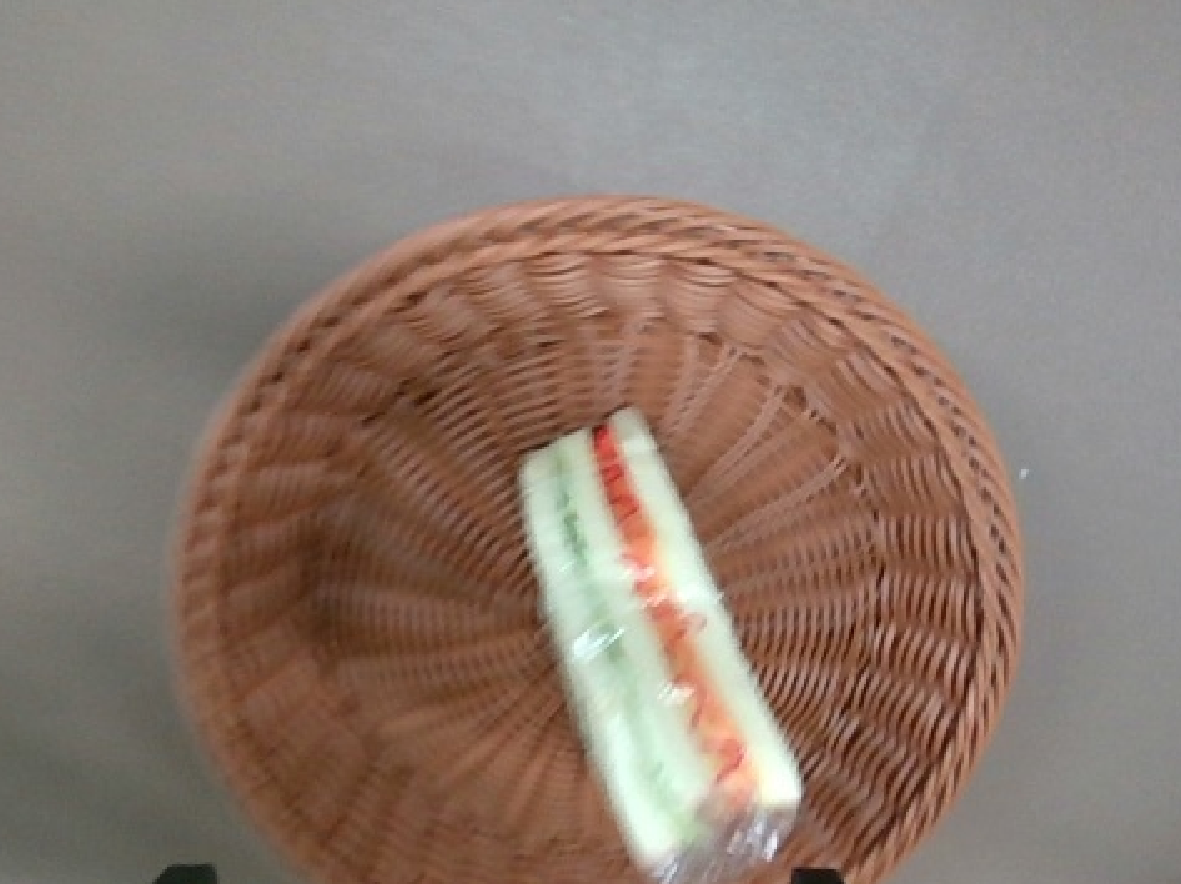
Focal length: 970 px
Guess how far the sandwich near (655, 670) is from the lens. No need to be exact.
Roughly 289 mm
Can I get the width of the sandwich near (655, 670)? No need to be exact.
Roughly 53 mm
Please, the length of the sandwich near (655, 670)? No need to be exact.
Roughly 157 mm
